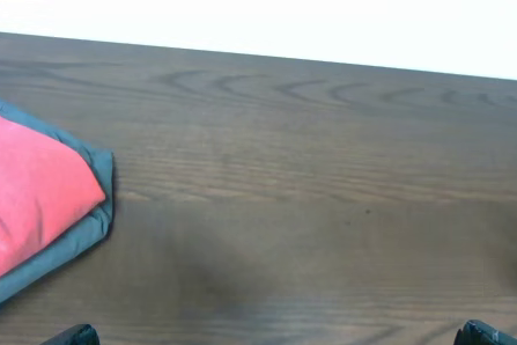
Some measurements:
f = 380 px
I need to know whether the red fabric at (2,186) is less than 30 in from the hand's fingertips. yes
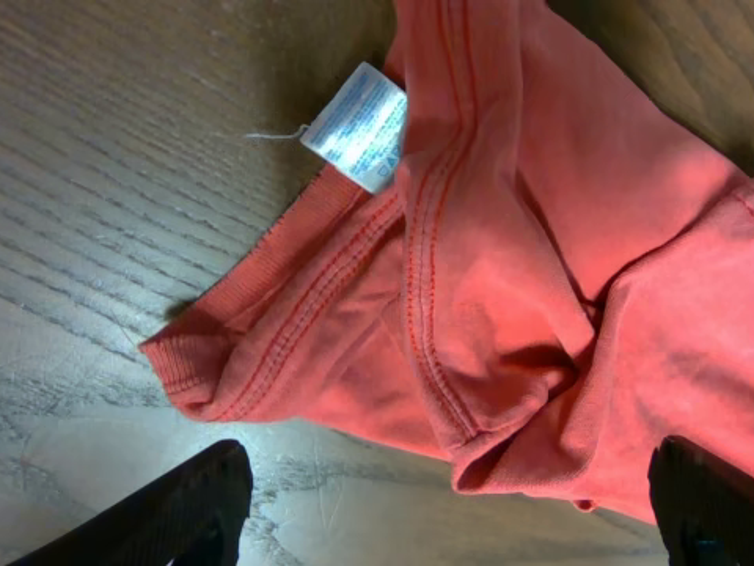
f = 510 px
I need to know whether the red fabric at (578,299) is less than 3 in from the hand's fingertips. no
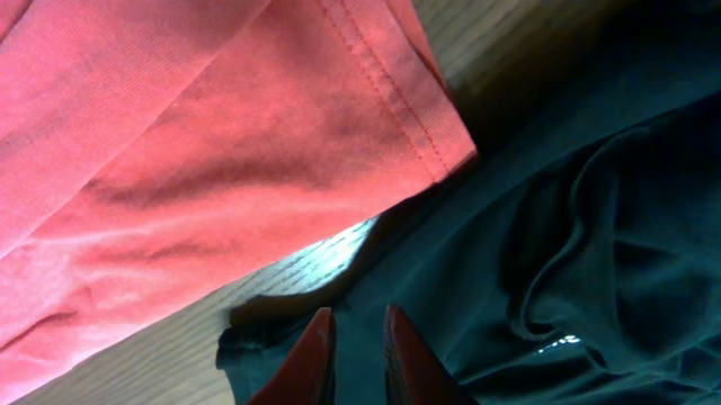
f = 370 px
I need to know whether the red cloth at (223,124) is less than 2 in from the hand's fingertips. no
